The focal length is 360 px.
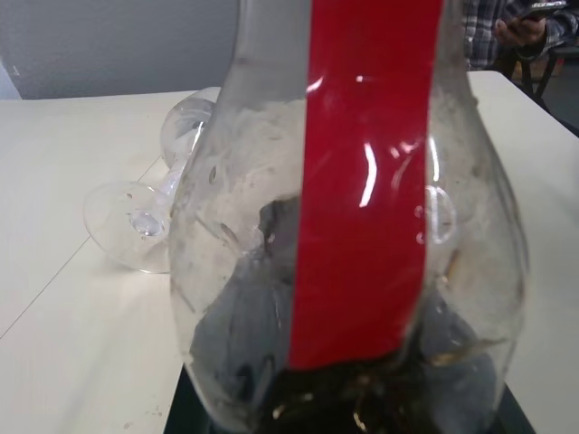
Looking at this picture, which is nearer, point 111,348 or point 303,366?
point 303,366

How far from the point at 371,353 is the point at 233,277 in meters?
0.05

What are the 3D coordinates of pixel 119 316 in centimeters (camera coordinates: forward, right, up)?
(22.5, -10.9, -6.2)

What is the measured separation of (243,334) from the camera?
0.233ft

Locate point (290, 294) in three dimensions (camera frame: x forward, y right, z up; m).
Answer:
(0.075, 0.000, -0.016)

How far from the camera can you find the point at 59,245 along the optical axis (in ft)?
0.94

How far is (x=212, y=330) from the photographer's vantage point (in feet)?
0.28

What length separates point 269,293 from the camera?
79 mm

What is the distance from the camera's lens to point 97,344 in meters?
0.21

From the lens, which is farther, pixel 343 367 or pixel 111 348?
pixel 111 348

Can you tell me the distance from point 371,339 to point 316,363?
12 millimetres

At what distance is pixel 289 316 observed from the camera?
0.225 feet

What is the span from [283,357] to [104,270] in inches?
9.68

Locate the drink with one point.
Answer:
(362,398)

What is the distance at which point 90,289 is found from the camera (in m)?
0.25

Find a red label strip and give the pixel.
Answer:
[366, 181]

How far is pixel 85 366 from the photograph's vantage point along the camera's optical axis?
196 mm
